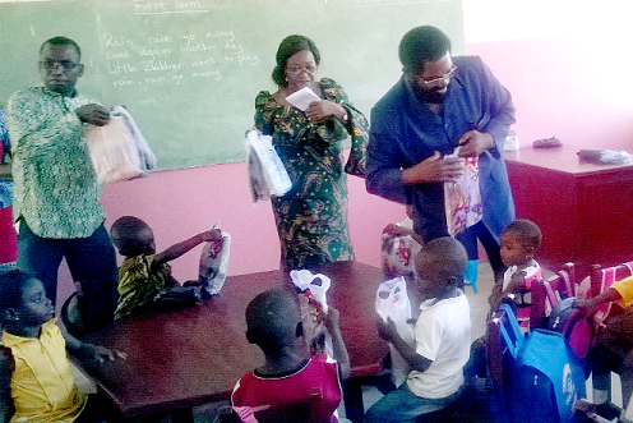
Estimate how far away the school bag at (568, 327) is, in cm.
206.6
